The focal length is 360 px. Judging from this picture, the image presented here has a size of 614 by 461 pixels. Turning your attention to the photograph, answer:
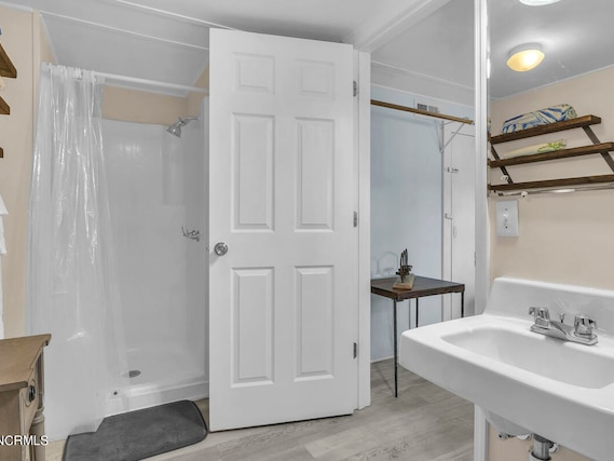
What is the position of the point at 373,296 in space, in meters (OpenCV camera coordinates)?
(0.53, 0.53, 2.87)

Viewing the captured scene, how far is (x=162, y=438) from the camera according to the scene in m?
1.77

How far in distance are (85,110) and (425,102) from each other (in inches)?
99.9

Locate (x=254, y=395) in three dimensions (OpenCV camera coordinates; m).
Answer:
(-0.29, 0.89, 1.92)

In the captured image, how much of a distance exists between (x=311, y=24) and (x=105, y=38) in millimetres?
1256

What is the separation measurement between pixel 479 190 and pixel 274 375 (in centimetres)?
138

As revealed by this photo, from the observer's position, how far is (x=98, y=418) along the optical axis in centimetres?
182

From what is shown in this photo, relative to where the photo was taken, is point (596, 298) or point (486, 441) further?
point (486, 441)

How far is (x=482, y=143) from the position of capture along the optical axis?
1432mm

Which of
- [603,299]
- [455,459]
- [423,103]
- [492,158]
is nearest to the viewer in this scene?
[603,299]

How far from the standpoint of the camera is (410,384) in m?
2.49

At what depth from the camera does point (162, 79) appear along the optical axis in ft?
9.23

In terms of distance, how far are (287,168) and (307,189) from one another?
158mm

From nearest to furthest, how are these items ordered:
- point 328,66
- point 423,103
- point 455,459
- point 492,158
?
point 492,158 < point 455,459 < point 328,66 < point 423,103

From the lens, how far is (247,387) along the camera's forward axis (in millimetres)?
1911

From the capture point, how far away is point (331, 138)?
2.03 meters

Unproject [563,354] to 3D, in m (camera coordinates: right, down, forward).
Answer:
(0.72, 0.35, 1.03)

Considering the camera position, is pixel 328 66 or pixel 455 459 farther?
pixel 328 66

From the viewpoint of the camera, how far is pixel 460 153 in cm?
322

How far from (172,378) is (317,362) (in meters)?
0.97

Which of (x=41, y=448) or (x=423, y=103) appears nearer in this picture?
(x=41, y=448)

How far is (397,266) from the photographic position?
295 cm

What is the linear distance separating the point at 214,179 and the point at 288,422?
1.39m
